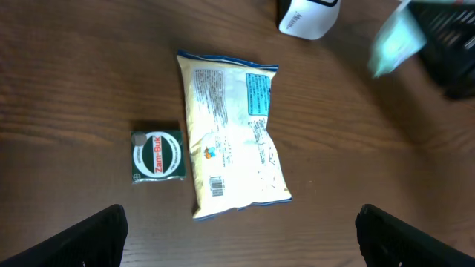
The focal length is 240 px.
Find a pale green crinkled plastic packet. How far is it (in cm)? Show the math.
Location: (399, 41)
Edge pixels: (382, 27), (406, 58)
Apparent size = √((406 - 382)² + (58 - 27)²) = 39 px
Actual size ≈ 3.8 cm
Depth = focal length · actual size / apparent size = 240 · 3.8 / 39 = 23.4 cm
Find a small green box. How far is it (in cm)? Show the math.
Location: (157, 144)
Edge pixels: (132, 156), (183, 155)
Apparent size = √((183 - 132)² + (156 - 155)²) = 51 px
Actual size ≈ 6.0 cm
Depth = focal length · actual size / apparent size = 240 · 6.0 / 51 = 28.2 cm
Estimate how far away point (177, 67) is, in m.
0.345
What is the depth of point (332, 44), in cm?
45.6
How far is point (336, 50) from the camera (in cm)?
45.7
